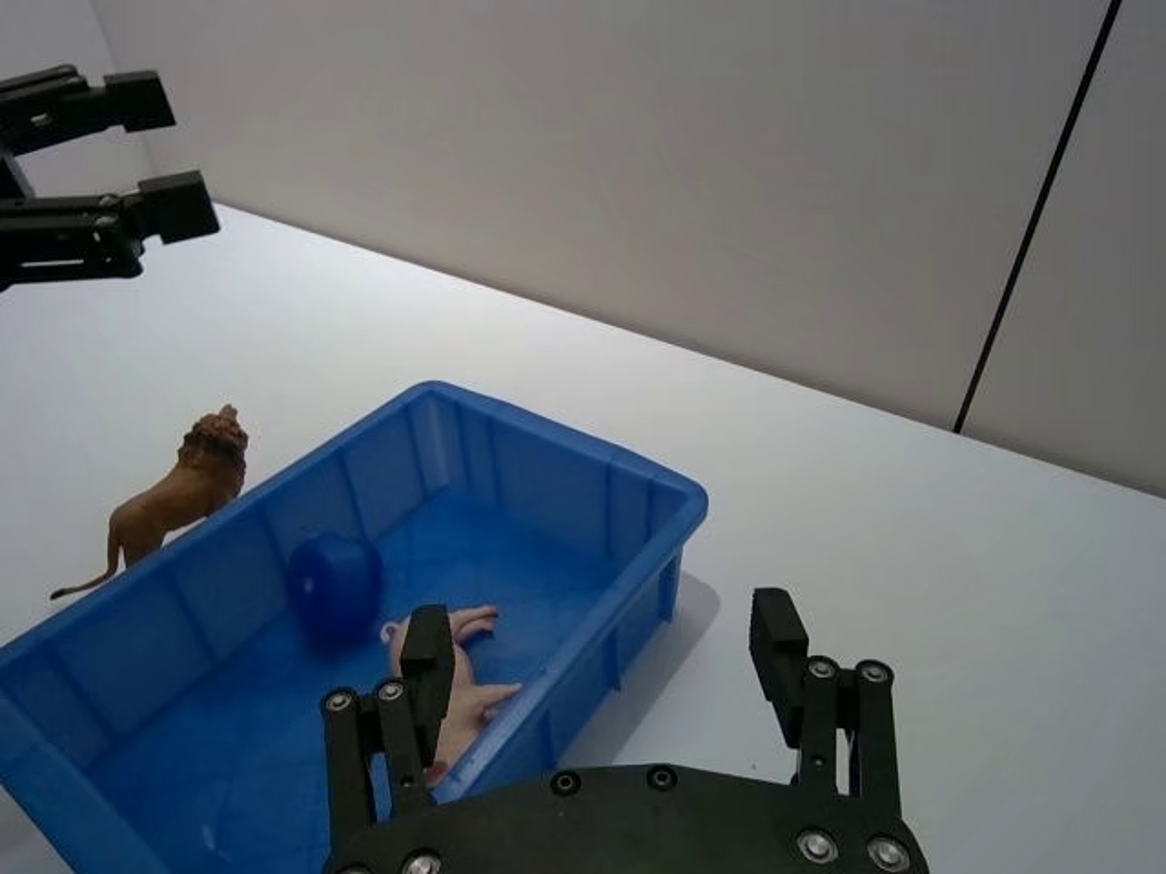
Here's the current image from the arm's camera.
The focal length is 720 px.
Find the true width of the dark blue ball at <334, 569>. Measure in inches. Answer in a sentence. The width across the dark blue ball at <334, 569> works out to 1.6 inches.
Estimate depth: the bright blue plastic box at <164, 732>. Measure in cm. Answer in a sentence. The bright blue plastic box at <164, 732> sits 30.7 centimetres from the camera.
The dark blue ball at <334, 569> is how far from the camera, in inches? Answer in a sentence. The distance between the lens and the dark blue ball at <334, 569> is 13.0 inches.
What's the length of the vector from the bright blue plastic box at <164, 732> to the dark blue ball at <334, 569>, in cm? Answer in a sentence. Going straight from the bright blue plastic box at <164, 732> to the dark blue ball at <334, 569> covers 9.7 centimetres.
